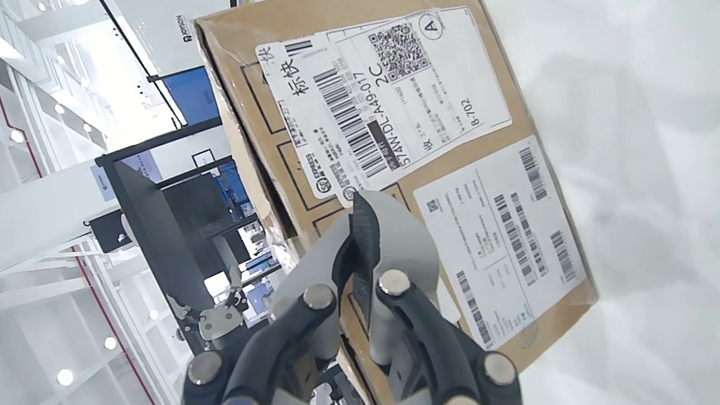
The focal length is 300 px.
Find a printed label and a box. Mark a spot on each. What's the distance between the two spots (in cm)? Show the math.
Printed label: pixel (496, 220), depth ≈ 17.4 cm
Box: pixel (384, 84), depth ≈ 15.7 cm
Difference in the image plane ≈ 9.7 cm
Depth difference = 17.4 − 15.7 = 1.7 cm
Straight-line distance = √(difference in the image plane² + depth difference²) = √(9.7² + 1.7²) = 9.8 cm
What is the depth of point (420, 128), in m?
0.162
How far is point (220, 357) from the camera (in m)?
0.071
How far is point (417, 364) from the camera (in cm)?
7.2
